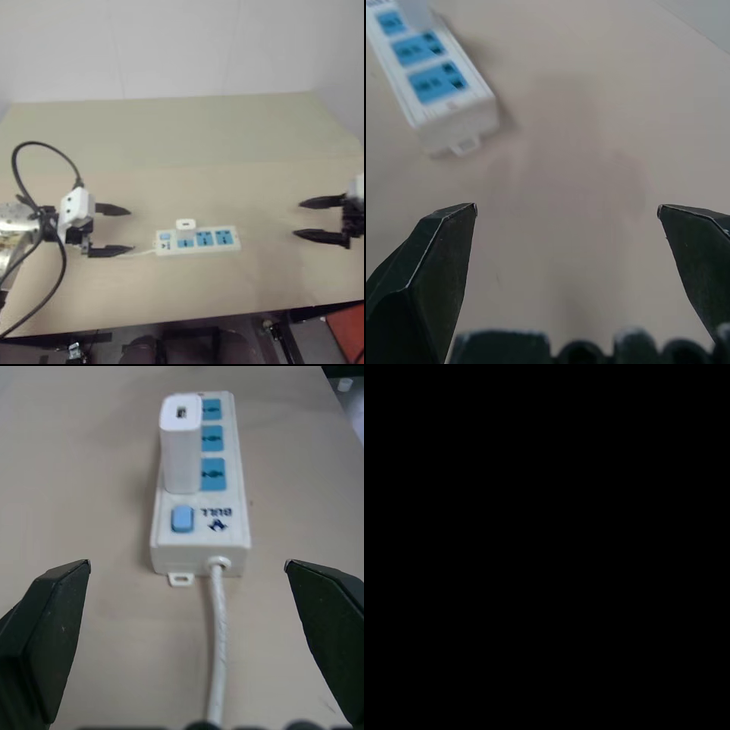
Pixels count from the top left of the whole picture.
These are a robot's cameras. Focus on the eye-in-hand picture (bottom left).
1. Guess how far pixel x=187, y=441 is from the lens.
about 16.4 cm
2. Now find how far pixel x=111, y=452 is from pixel x=180, y=449.
about 13.5 cm
3. Give the 3D distance separating pixel x=187, y=441 and pixel x=129, y=652.
about 12.6 cm
4. What's the camera depth reading for pixel x=180, y=449?
about 16.9 cm
5. How far from the camera would you say pixel x=201, y=665 is?
about 17.1 cm
6. In this picture, how far from the camera is pixel x=129, y=652?
about 17.5 cm
